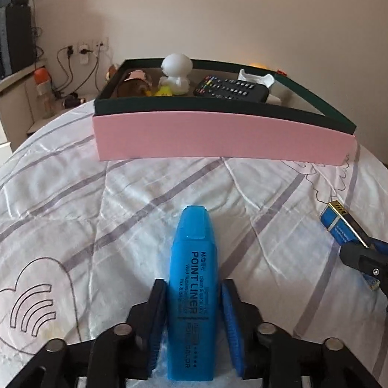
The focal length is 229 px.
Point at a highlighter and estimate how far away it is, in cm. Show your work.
Pixel: (193, 299)
Endpoints: (167, 292), (220, 294)
Size in pixels = √((220 − 167)² + (294 − 292)²) = 53 px
Physical size ≈ 2.5 cm
Distance = focal length × physical size / size in pixels = 229 × 2.5 / 53 = 10.8 cm
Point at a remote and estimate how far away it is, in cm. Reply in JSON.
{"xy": [231, 89], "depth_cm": 24.9}
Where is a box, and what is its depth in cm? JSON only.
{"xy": [222, 141], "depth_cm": 20.0}
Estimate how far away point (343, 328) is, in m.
0.108
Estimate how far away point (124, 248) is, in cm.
13.4
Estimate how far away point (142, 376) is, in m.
0.062
